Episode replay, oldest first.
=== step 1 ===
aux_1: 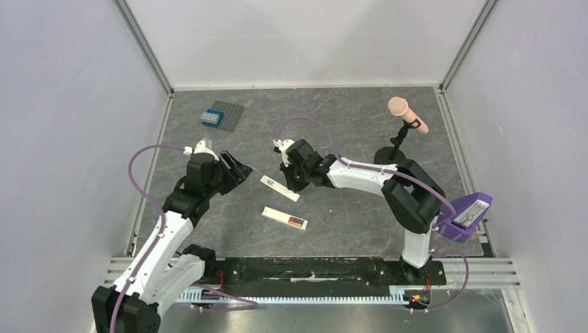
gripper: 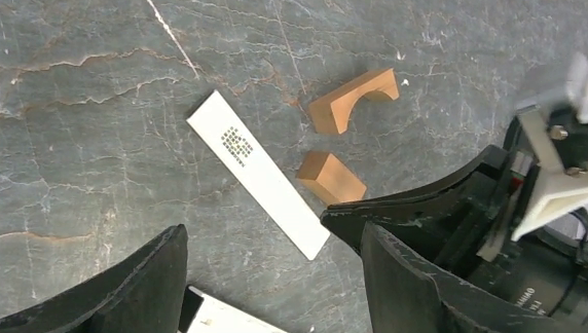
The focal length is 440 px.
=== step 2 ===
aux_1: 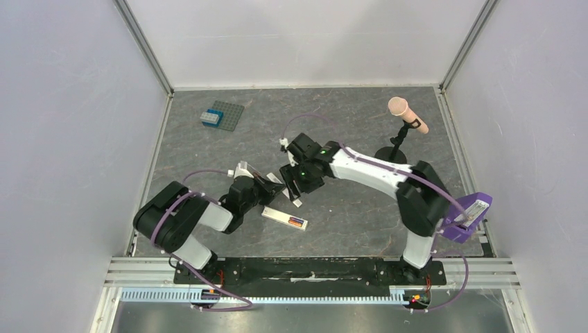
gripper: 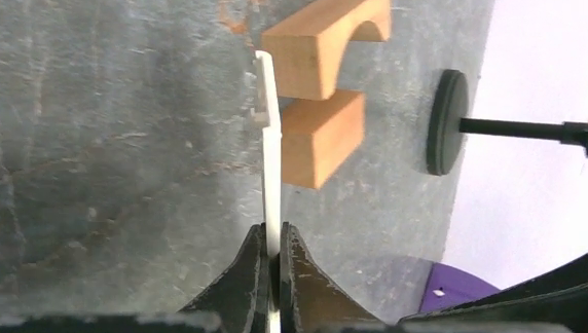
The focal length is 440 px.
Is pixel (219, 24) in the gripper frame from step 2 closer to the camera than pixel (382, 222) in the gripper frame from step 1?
yes

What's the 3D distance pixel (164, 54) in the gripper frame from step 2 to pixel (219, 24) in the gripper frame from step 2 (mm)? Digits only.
27

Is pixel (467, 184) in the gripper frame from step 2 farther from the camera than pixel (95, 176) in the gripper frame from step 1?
yes

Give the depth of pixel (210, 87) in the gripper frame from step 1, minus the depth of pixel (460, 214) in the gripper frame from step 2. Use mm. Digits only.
-470

